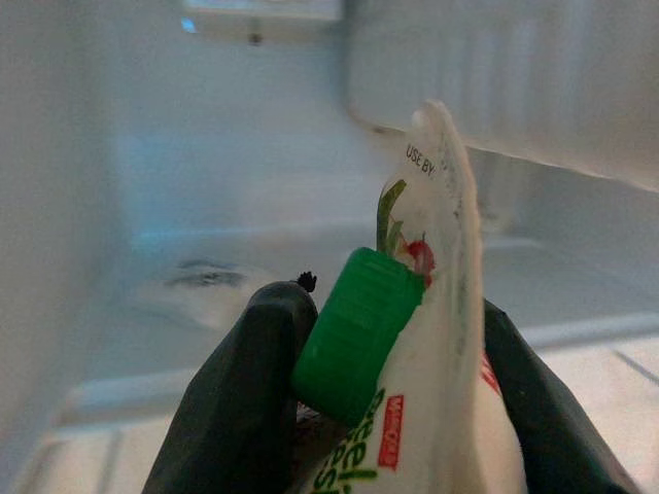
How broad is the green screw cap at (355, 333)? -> Roughly 0.013 m
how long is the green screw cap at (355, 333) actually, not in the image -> Roughly 0.028 m
